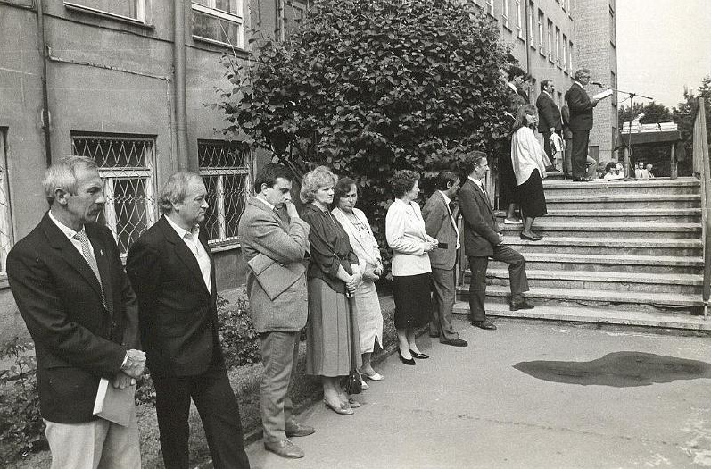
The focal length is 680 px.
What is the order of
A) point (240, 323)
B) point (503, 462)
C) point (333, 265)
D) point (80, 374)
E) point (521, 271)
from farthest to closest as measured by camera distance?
1. point (521, 271)
2. point (240, 323)
3. point (333, 265)
4. point (503, 462)
5. point (80, 374)

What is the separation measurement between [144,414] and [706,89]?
58.1 m

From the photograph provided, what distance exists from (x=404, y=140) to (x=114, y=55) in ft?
13.4

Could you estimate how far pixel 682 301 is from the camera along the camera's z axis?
8.15m

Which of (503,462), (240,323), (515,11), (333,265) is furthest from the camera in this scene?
(515,11)

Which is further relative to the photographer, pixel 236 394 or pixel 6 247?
pixel 6 247

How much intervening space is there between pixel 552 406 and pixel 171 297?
10.9 ft

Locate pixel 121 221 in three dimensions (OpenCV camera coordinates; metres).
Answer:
(-3.15, -0.18, 9.11)

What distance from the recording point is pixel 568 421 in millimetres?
5120

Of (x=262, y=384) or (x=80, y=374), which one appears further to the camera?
(x=262, y=384)

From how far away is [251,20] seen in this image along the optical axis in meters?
11.4

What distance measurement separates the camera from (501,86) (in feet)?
34.5

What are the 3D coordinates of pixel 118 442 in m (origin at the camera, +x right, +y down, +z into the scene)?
(-1.10, 0.96, 3.14)

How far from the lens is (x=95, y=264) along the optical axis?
3.09 m

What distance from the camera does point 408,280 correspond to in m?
6.91

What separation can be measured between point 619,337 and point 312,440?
4503mm

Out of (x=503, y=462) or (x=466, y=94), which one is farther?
(x=466, y=94)

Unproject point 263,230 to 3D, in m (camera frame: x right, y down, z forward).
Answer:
(-0.61, -0.02, 4.46)

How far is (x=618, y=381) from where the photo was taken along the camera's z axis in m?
6.16

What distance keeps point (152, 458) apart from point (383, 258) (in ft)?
20.5

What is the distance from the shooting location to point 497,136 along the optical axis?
1048 cm

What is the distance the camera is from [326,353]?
5289mm

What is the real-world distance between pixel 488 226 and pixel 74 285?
238 inches
